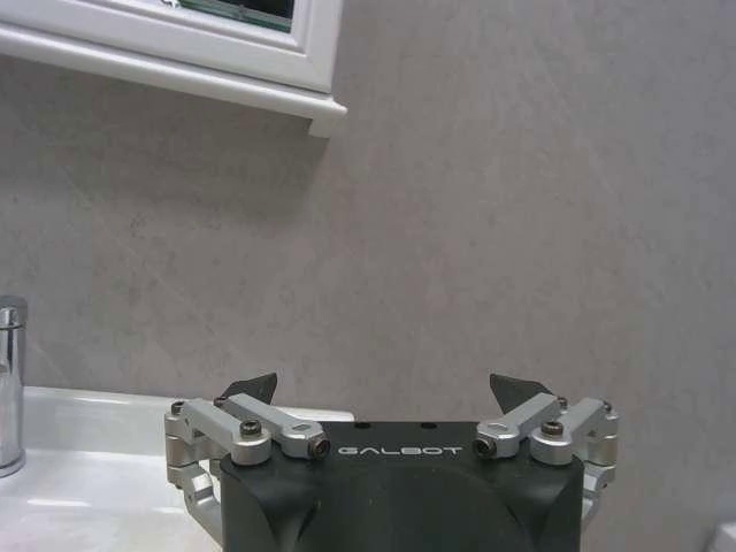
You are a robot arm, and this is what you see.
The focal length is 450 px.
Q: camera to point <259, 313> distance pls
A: 23.5 inches
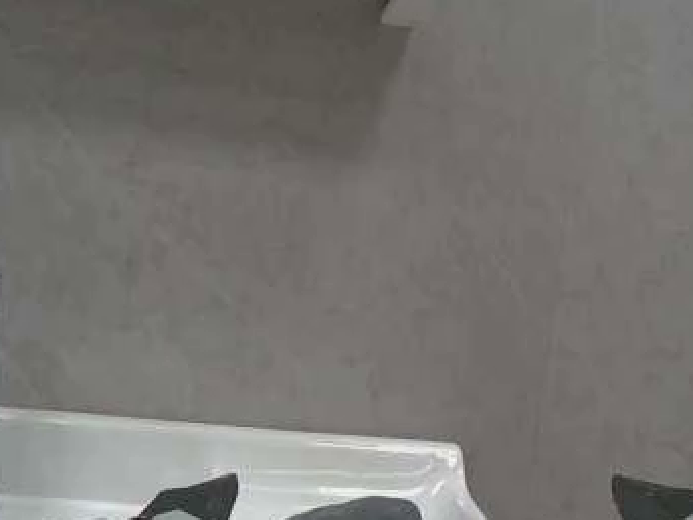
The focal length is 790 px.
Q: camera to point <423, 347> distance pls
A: 28.2 inches
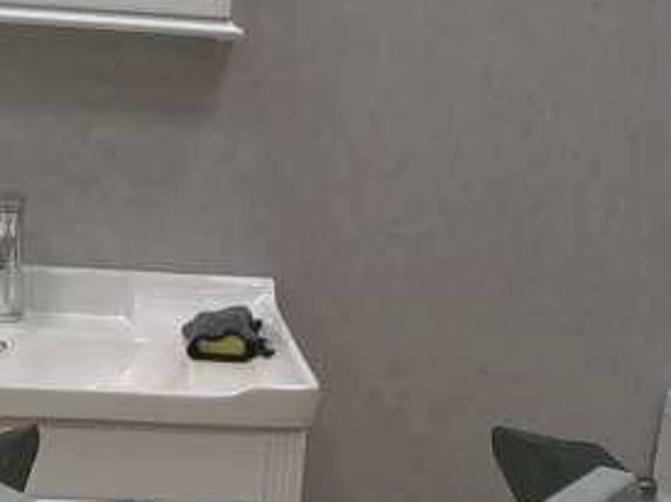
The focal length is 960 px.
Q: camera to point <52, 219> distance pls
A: 56.8 inches
